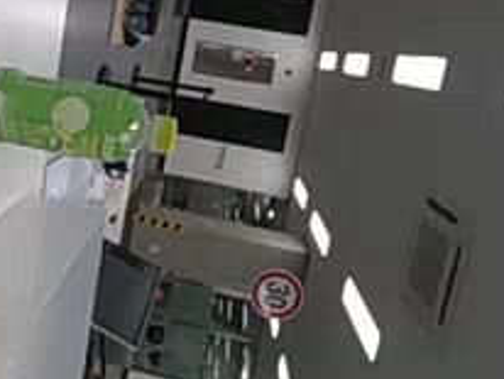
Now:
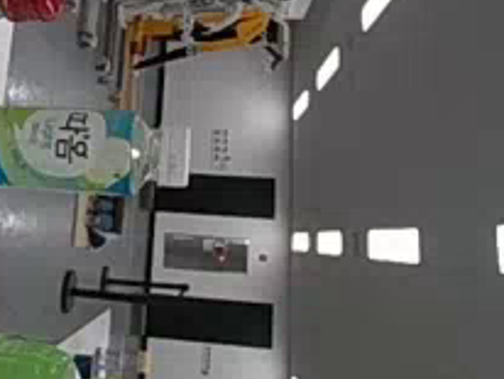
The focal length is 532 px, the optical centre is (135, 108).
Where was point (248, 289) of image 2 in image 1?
[269, 100]
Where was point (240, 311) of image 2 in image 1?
[259, 118]
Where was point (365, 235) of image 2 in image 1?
[393, 60]
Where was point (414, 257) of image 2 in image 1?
[436, 85]
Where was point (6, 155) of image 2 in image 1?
out of view
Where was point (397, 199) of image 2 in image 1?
[434, 27]
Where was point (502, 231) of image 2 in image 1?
out of view
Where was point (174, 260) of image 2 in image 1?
[203, 66]
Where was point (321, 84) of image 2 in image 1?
out of view
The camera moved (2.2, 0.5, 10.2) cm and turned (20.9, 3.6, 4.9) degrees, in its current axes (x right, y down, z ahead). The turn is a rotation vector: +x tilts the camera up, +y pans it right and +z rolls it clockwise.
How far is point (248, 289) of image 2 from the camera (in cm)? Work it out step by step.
Match in image 1: (269, 100)
Lens distortion: small
Without the rotation = (269, 100) rotated by (-20.9, -3.6, -4.9) degrees = (248, 290)
Parallax in y = 290 - 289 = 1 px, too small to triangulate
Depth by eye ≈ 925.1 cm
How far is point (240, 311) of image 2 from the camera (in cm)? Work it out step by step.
Match in image 1: (259, 118)
Lens distortion: small
Without the rotation = (259, 118) rotated by (-20.9, -3.6, -4.9) degrees = (241, 311)
Parallax in x = 241 - 240 = 1 px, too small to triangulate
Depth by eye ≈ 896.9 cm
